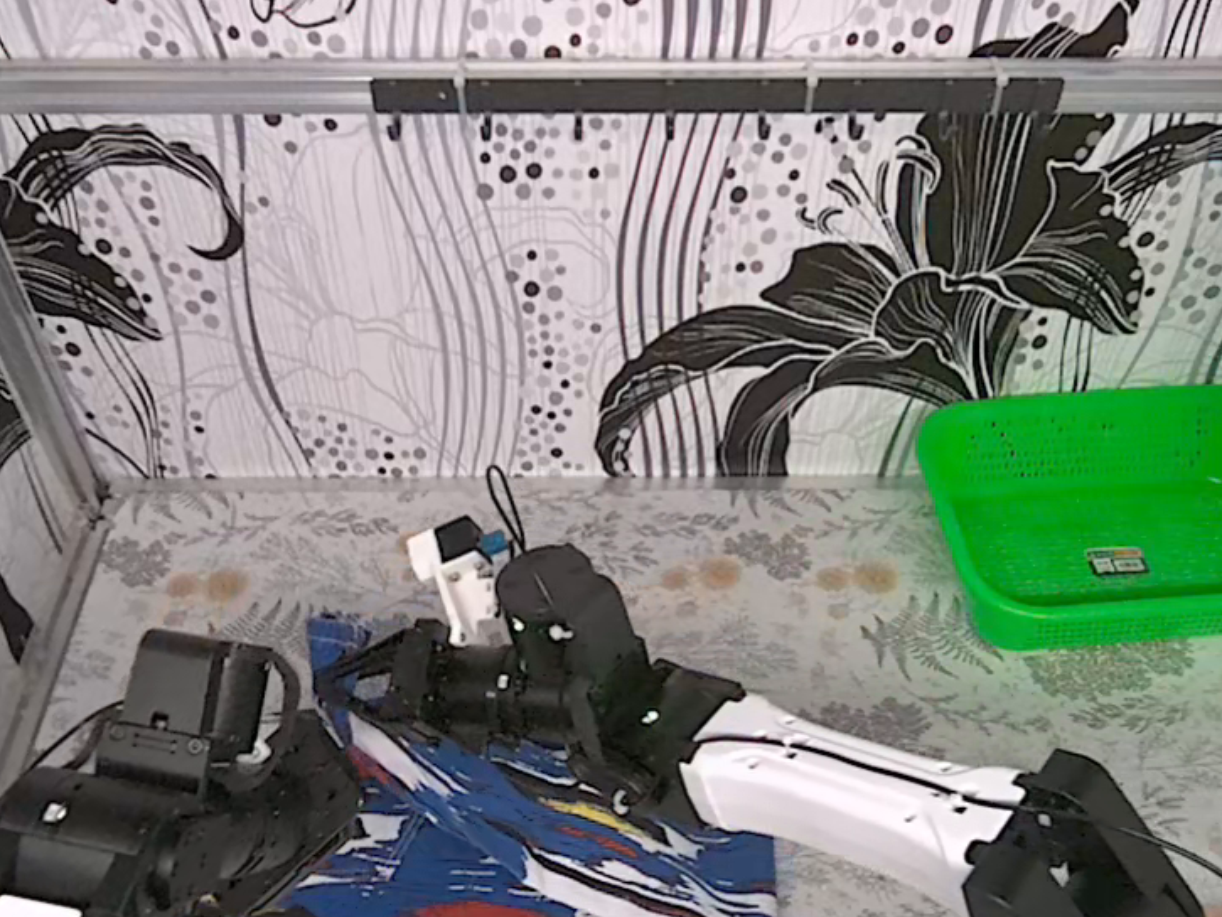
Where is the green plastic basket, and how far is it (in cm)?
(1059, 525), 119.4 cm
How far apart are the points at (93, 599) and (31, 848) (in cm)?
71.6
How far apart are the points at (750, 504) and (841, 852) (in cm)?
64.8
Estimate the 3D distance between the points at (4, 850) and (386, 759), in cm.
33.8
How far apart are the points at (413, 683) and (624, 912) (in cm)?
25.3
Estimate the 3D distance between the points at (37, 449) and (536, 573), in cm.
72.6
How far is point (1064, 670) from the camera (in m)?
1.09
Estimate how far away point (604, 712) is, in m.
0.70
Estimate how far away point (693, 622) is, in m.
1.12
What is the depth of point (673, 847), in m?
0.92
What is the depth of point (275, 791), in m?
0.64
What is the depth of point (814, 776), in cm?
61.6
